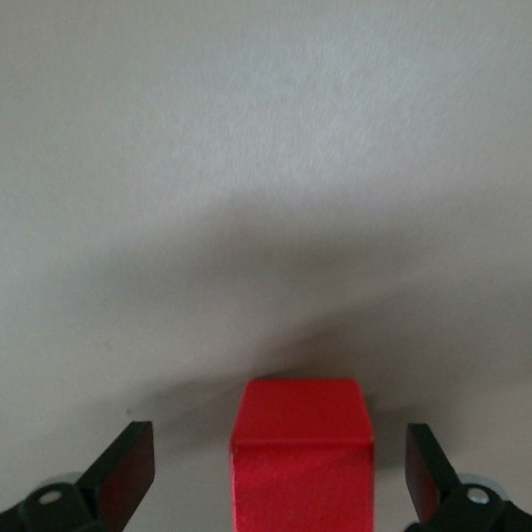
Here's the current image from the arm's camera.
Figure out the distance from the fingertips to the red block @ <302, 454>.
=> Estimated at 2.9 cm.
